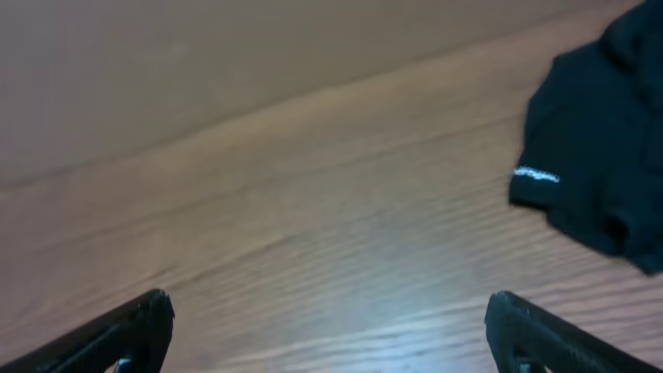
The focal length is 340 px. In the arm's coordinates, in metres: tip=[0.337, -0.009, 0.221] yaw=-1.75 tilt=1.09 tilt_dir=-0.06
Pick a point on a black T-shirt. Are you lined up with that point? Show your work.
Black T-shirt: pixel (596, 155)
Going straight down, the gripper lands: below the image
Error right in the image ~ 0.231 m
Error up in the image ~ 0.201 m
Image right, in the arm's axes = (cos(yaw), sin(yaw)) = (cos(-1.75), sin(-1.75)) = (-0.178, -0.984)
Image up, in the arm's axes = (-sin(yaw), cos(yaw)) = (0.984, -0.178)
Move = error right * image right + error up * image up = 0.231 * (-0.178, -0.984) + 0.201 * (0.984, -0.178) = (0.157, -0.263) m
Target = tip + move = (0.337, -0.009) + (0.157, -0.263) = (0.494, -0.272) m
Length of the move = sqrt(0.157**2 + (-0.263)**2) = 0.306 m
Lined up (within 0.02 m)? 0.306 >= 0.02, so no
